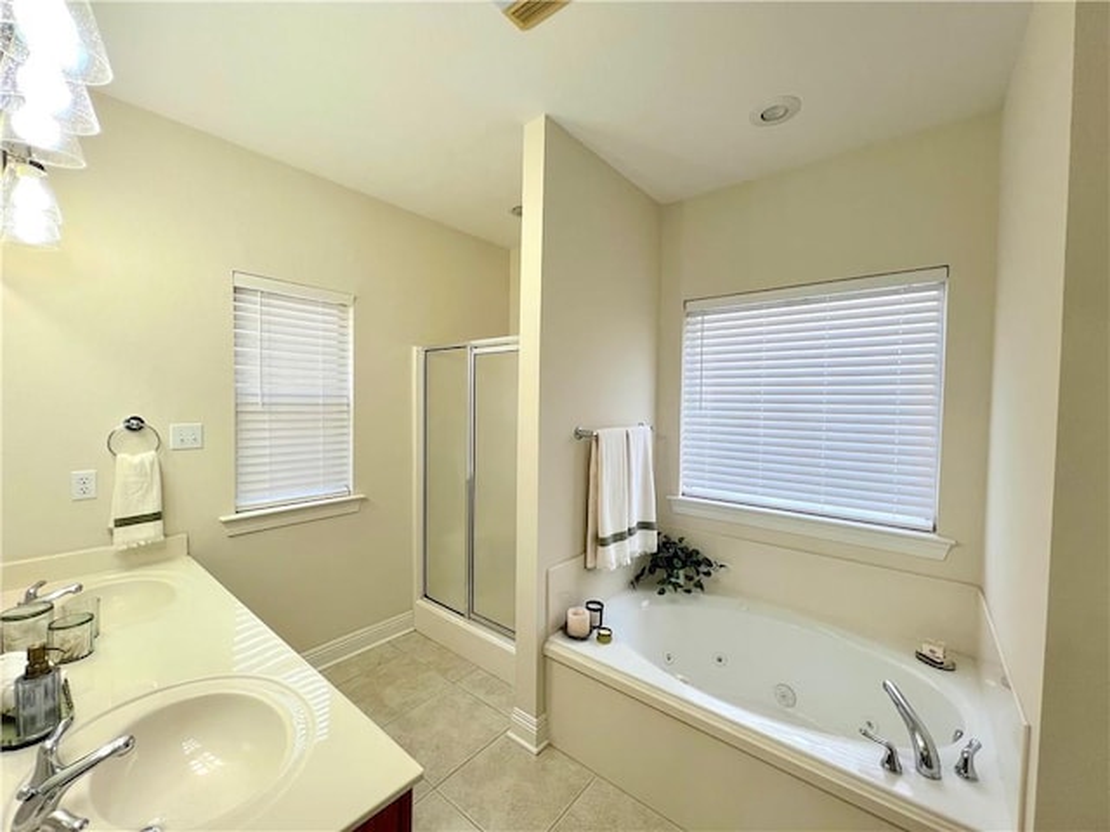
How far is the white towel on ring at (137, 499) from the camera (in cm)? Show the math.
Edges: (134, 453), (137, 546)
Actual size: about 36.8 cm
Size in the image = sqrt((137 - 134)^2 + (546 - 453)^2) = 93 px
Focal length: about 440 px
Depth = focal length * actual size / size in the image = 440 * 36.8 / 93 = 174.1 cm
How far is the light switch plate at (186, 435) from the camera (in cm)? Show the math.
Edges: (168, 438), (203, 438)
Actual size: about 15.4 cm
Size in the image = 203 - 168 = 35 px
Depth = focal length * actual size / size in the image = 440 * 15.4 / 35 = 193.6 cm
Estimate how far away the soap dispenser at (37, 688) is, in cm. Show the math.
Edges: (38, 645), (36, 741)
Actual size: about 19.3 cm
Size in the image = sqrt((38 - 36)^2 + (741 - 645)^2) = 96 px
Depth = focal length * actual size / size in the image = 440 * 19.3 / 96 = 88.5 cm
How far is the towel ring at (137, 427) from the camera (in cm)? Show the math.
Edges: (106, 439), (160, 439)
Actual size: about 21.8 cm
Size in the image = 160 - 106 = 54 px
Depth = focal length * actual size / size in the image = 440 * 21.8 / 54 = 177.6 cm
